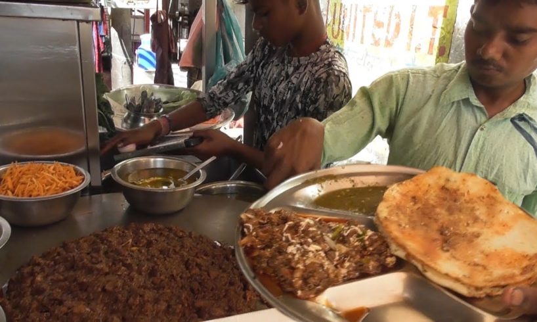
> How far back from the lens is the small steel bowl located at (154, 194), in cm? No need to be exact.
~116 centimeters
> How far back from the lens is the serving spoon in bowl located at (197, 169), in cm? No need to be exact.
~125 centimeters
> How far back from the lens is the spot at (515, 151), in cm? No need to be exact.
~102 centimeters
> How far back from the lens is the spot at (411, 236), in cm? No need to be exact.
~82 centimeters
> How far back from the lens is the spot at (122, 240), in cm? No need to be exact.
~108 centimeters
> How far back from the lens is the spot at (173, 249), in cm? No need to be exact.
~107 centimeters
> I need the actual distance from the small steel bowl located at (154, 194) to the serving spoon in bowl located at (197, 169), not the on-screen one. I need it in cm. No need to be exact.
~12 centimeters
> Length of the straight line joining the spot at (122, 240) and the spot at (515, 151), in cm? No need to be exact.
~69 centimeters
